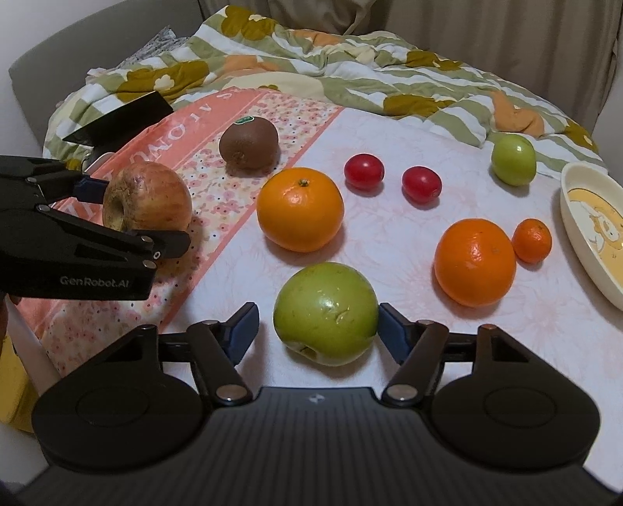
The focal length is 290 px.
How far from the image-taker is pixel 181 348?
8.4cm

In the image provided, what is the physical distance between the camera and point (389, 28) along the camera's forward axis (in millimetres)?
1058

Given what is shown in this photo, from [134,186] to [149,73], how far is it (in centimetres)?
93.1

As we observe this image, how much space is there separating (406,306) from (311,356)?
0.266ft

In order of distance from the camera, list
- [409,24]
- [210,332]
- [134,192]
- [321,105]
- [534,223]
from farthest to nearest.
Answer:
1. [409,24]
2. [321,105]
3. [534,223]
4. [134,192]
5. [210,332]

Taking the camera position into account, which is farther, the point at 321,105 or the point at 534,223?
the point at 321,105

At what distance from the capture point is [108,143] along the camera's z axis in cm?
66.9

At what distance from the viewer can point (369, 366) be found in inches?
6.16

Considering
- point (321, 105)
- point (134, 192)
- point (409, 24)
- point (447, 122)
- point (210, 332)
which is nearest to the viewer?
point (210, 332)

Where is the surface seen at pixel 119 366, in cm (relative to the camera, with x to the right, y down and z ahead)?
(-5.1, 3.3, 5.8)

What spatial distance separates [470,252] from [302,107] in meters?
0.263

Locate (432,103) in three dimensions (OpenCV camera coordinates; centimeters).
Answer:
(30.0, -35.7, 65.0)

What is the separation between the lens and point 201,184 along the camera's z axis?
252mm

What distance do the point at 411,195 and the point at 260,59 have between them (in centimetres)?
83.7

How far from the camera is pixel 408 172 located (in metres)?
0.227

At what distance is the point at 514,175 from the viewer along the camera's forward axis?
22.8 centimetres

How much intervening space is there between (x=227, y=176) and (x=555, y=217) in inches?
13.01

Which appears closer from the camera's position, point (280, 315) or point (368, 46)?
point (280, 315)

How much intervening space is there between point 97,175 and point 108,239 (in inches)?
6.71

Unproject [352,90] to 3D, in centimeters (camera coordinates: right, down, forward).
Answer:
(10.0, -41.0, 70.7)

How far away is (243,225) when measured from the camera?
0.726 feet

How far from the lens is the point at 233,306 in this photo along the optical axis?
0.181m

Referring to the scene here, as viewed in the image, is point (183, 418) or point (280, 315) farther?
point (280, 315)
